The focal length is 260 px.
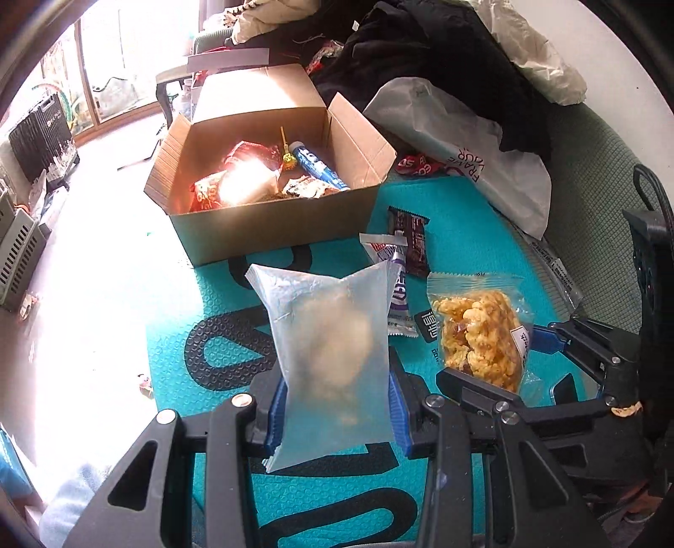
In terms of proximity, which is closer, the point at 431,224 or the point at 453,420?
the point at 453,420

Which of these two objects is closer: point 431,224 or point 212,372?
point 212,372

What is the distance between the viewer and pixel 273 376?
0.089 metres

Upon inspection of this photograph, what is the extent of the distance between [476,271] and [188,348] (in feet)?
1.288

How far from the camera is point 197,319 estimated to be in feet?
0.831

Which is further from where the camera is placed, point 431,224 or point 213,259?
point 431,224

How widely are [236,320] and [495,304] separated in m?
0.241

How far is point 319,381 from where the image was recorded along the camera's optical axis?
91mm

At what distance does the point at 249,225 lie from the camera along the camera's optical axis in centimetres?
25.7

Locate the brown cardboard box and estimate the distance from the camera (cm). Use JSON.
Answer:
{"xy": [274, 224], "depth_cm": 26.8}

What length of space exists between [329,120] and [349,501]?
526 millimetres

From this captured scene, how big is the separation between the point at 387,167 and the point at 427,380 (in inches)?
9.46

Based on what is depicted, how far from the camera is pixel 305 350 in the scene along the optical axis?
92 millimetres

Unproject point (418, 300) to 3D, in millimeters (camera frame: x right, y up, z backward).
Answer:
(101, -19, -309)

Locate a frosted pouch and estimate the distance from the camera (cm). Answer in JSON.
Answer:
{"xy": [329, 358], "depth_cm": 9.5}

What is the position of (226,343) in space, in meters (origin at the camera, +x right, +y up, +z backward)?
(-0.115, -0.061, -0.249)

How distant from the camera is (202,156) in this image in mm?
370

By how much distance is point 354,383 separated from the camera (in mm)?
96

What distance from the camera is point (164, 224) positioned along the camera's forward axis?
308 millimetres
